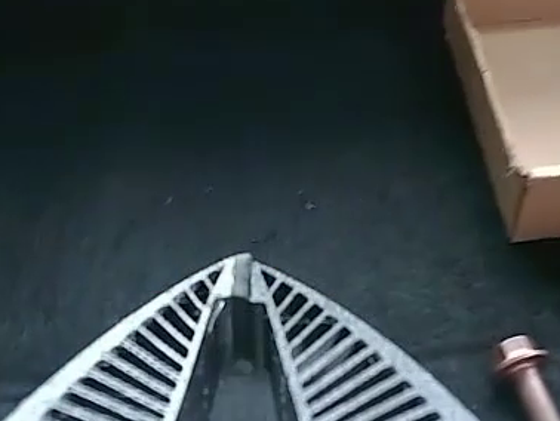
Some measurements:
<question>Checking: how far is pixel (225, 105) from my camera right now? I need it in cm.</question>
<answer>Somewhere near 35.9 centimetres.</answer>
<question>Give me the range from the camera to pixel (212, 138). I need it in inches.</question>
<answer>13.5 inches, roughly.</answer>
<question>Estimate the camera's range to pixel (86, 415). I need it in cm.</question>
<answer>Maybe 9.1 centimetres.</answer>
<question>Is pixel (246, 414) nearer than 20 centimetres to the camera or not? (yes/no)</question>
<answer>No.</answer>
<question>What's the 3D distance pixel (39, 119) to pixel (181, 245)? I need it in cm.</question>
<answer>Estimated: 11.8 centimetres.</answer>
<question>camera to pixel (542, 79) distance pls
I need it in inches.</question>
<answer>That's 14.1 inches.</answer>
